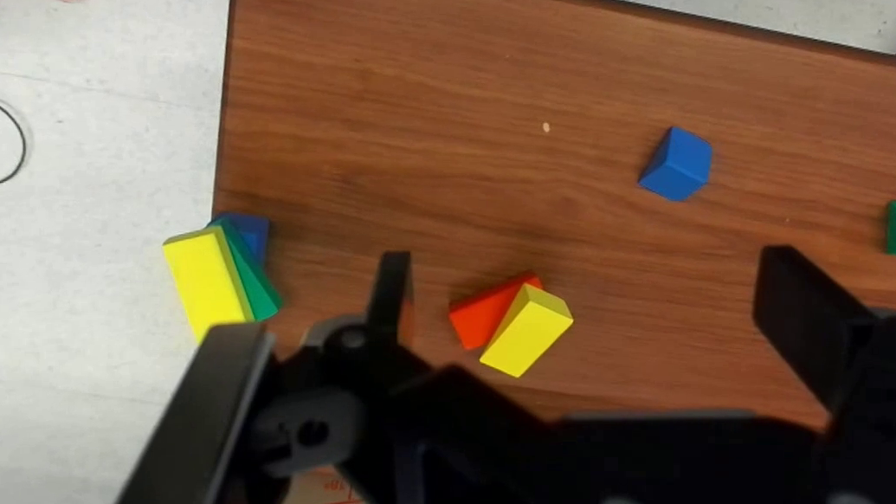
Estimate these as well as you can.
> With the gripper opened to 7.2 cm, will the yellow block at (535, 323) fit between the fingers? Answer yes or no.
Yes.
